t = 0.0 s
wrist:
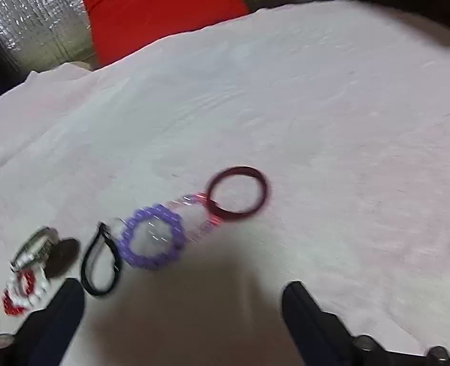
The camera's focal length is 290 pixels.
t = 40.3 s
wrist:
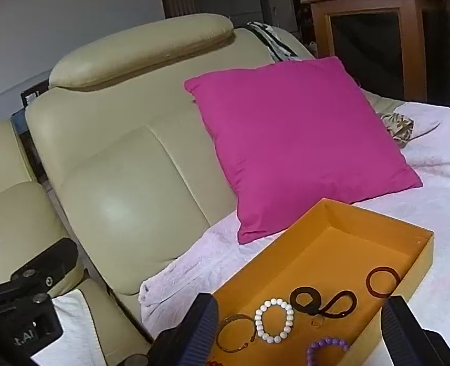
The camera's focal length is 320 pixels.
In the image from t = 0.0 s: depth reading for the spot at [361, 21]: 398mm
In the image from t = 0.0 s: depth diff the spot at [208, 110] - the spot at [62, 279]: 96mm
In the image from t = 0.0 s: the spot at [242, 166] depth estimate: 250mm
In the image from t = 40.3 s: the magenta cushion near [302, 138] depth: 584mm
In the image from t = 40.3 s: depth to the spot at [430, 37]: 833mm
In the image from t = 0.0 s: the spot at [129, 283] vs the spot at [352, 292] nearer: the spot at [352, 292]
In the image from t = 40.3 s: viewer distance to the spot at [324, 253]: 478mm
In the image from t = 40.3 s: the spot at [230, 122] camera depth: 607mm
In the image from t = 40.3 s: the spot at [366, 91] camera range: 975mm
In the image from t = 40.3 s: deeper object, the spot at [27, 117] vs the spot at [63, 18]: the spot at [63, 18]
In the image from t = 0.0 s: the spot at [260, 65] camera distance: 364mm
